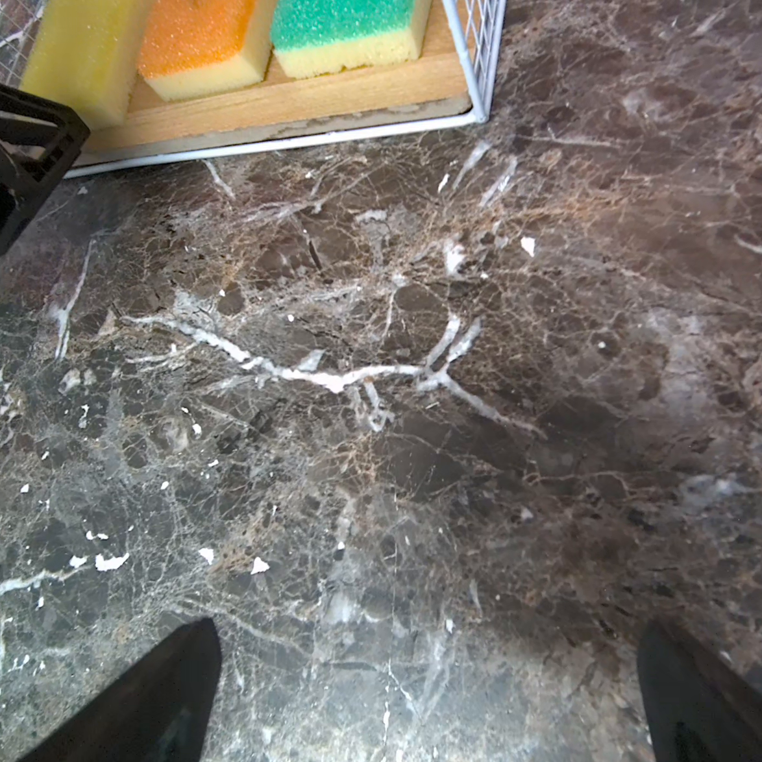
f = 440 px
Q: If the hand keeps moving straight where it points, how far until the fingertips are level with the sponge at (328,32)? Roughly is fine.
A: About 18 cm.
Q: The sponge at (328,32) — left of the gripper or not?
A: yep
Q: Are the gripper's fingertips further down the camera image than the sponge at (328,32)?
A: Yep.
